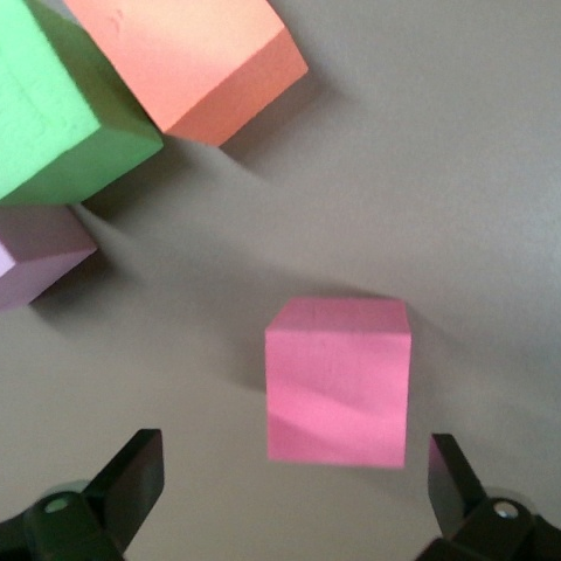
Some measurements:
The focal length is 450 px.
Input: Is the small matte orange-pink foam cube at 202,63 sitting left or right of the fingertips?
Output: left
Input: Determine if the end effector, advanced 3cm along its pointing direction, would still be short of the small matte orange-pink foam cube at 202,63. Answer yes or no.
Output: no
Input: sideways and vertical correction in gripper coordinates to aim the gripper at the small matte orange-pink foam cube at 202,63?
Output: left 3.5cm, up 14.3cm
